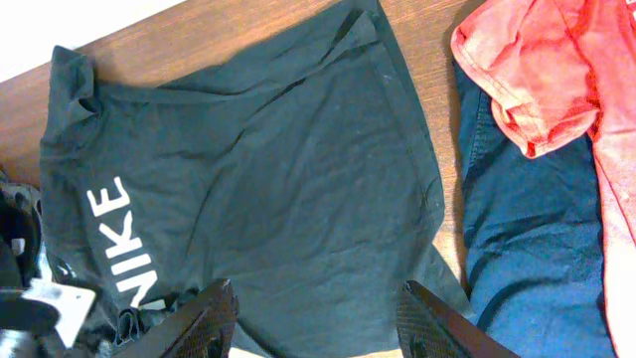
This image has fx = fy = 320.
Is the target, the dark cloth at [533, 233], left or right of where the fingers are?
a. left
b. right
b
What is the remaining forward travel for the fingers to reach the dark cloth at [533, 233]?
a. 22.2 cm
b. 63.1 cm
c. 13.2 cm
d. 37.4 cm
a
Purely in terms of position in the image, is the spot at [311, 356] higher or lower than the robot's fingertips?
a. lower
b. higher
a
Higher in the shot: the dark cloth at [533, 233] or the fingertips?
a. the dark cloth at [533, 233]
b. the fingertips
a
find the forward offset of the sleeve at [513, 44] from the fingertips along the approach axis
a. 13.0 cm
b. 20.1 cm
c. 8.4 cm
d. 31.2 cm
d
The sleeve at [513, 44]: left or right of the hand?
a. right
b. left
a
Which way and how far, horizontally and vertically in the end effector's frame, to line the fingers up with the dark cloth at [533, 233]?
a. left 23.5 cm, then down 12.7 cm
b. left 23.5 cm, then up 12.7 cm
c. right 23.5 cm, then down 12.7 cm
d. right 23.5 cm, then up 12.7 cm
c
